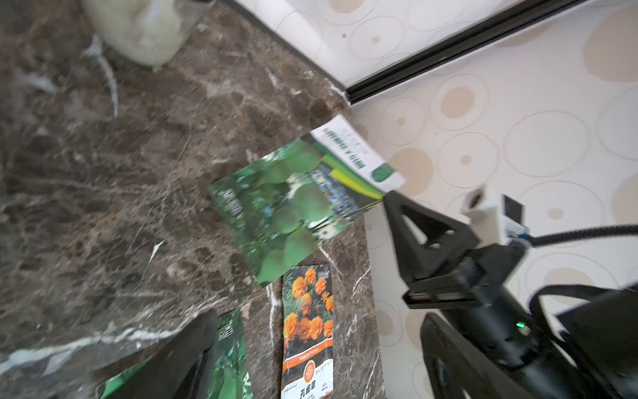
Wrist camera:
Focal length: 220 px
Along where the gripper points, the separation between its tips and the marigold packet at x=309, y=302 is 6.5 inches.
The lateral move that lines the hand up with the marigold packet at x=309, y=302 is 0.4 inches to the left.
With the gripper as reference, the green packet at x=289, y=201 sits to the left.
